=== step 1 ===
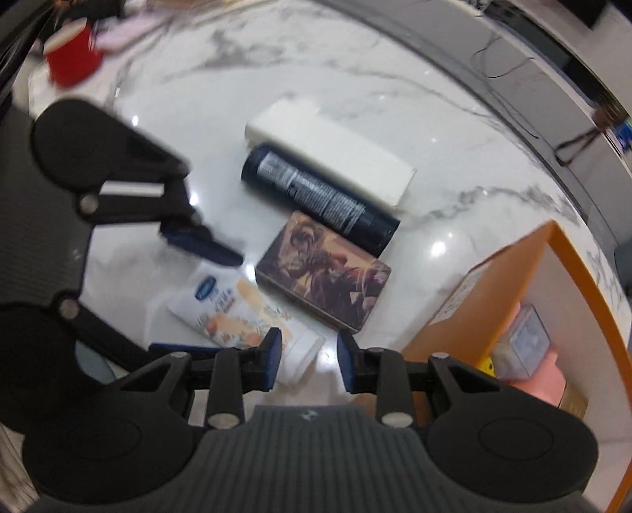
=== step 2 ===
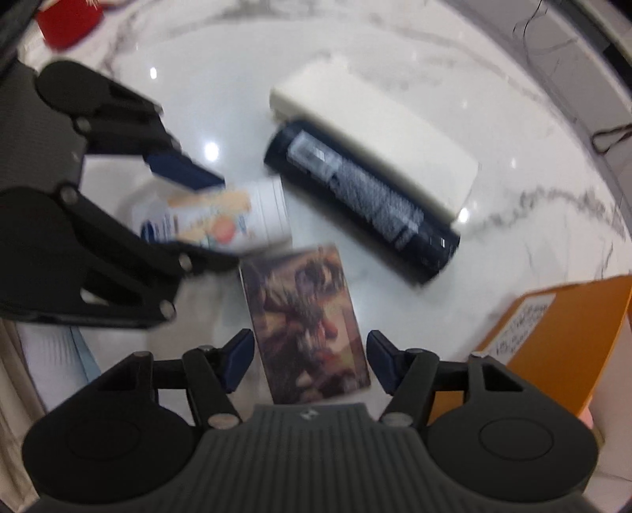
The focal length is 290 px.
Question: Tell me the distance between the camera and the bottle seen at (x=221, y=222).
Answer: 0.163 meters

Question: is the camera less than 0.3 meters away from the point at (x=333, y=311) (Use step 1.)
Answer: yes

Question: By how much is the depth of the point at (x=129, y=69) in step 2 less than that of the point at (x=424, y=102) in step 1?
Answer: 0.131 meters

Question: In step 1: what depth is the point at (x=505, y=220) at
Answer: 0.292 meters

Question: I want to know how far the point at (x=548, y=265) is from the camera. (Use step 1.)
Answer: 0.169 meters

